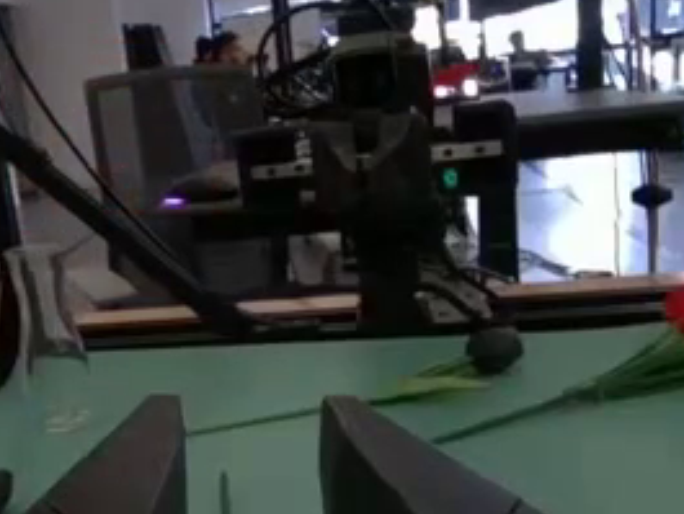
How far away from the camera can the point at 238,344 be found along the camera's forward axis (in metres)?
0.767

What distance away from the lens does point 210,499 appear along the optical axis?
50.1cm

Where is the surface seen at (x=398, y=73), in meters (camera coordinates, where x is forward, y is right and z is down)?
(0.620, 0.037, -0.129)

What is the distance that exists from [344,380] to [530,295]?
237 millimetres

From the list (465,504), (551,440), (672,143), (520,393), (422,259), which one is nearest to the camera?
(465,504)

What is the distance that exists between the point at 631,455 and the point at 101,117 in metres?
1.651

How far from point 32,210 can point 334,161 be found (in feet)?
1.094

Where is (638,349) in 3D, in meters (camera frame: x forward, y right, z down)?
(0.694, 0.220, 0.072)

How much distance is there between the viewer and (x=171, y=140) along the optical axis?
199.3 cm

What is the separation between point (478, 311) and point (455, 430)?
207 millimetres

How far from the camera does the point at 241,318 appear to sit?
769 mm

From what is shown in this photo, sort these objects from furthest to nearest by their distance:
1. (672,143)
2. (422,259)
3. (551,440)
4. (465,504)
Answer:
(672,143)
(422,259)
(551,440)
(465,504)

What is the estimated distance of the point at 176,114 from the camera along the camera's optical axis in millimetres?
2030

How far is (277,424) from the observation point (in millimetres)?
599

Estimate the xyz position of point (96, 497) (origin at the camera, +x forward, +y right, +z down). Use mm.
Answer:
(72, -22, 22)

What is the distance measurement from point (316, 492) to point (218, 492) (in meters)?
0.060

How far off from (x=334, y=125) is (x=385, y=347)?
0.705ft

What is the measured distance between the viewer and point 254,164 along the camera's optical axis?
0.619 meters

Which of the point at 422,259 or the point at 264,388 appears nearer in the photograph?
the point at 264,388

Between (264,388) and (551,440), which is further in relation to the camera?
(264,388)

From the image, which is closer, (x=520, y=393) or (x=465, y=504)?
(x=465, y=504)

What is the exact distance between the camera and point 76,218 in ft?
2.567

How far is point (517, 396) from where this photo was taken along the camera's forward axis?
62.6cm
